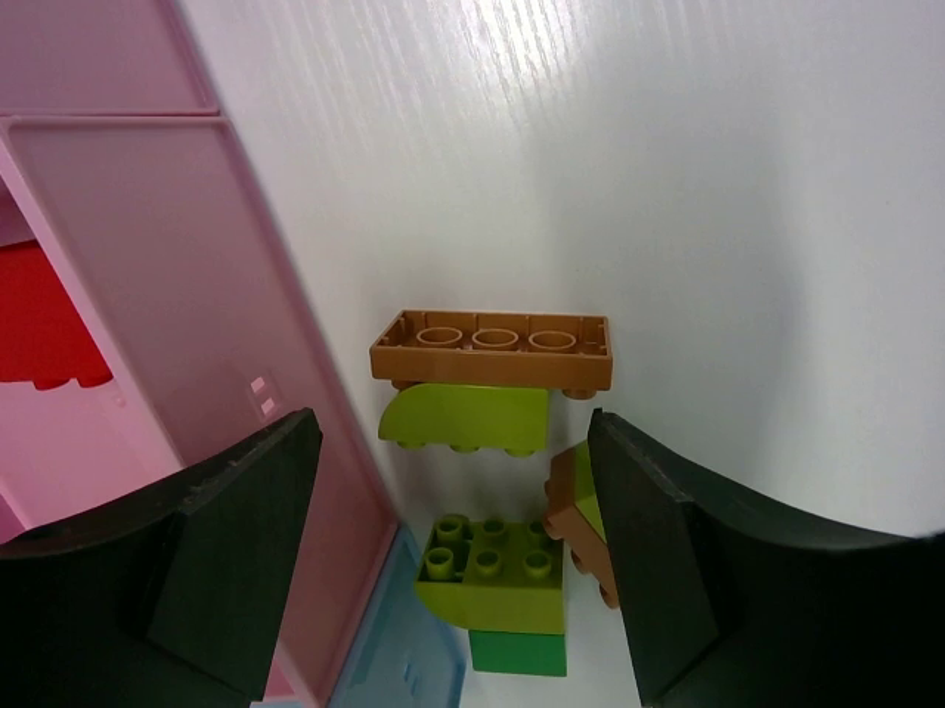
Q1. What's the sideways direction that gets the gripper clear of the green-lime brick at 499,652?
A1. Left.

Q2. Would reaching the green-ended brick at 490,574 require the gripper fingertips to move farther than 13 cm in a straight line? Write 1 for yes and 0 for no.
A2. 0

